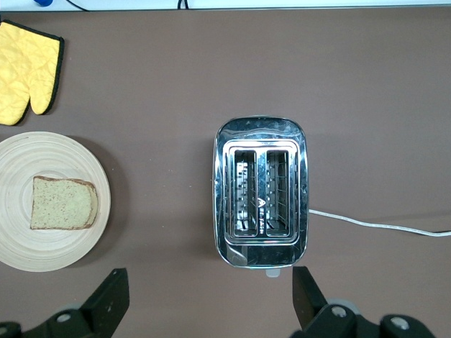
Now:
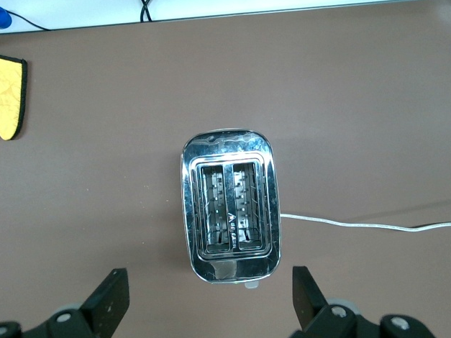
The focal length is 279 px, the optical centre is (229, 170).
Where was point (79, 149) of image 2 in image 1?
[107, 129]
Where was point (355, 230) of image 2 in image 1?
[375, 230]
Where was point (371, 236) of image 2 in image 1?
[391, 238]
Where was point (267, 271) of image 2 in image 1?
[293, 259]
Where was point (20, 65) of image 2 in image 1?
[58, 42]
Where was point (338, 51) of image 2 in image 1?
[371, 51]
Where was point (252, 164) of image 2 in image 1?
[285, 152]
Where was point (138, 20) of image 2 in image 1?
[175, 7]
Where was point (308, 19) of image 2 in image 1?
[343, 18]
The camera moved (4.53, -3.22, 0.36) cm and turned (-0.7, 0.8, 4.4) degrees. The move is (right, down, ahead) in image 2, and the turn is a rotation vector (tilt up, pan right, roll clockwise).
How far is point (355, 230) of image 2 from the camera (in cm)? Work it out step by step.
In image 1: (375, 230)
Lens distortion: small
Without the rotation = (375, 230) rotated by (0.7, -0.8, -4.4) degrees = (374, 215)
Parallax in x = 374 - 355 = 19 px
Pixels from centre = 374 - 229 = 145 px
Depth = (focal length * move right - pixels from centre * move ahead) / parallax = (279 * 4.53 - 145 * 0.36) / 19 = (1263.87 - 52.2) / 19 = 1211.67 / 19 = 63.8 cm
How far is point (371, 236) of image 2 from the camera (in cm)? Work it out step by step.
In image 1: (391, 238)
Lens distortion: small
Without the rotation = (391, 238) rotated by (0.7, -0.8, -4.4) degrees = (390, 222)
Parallax in x = 390 - 371 = 19 px
Pixels from centre = 390 - 229 = 161 px
Depth = (focal length * move right - pixels from centre * move ahead) / parallax = (279 * 4.53 - 161 * 0.36) / 19 = (1263.87 - 57.96) / 19 = 1205.91 / 19 = 63.5 cm
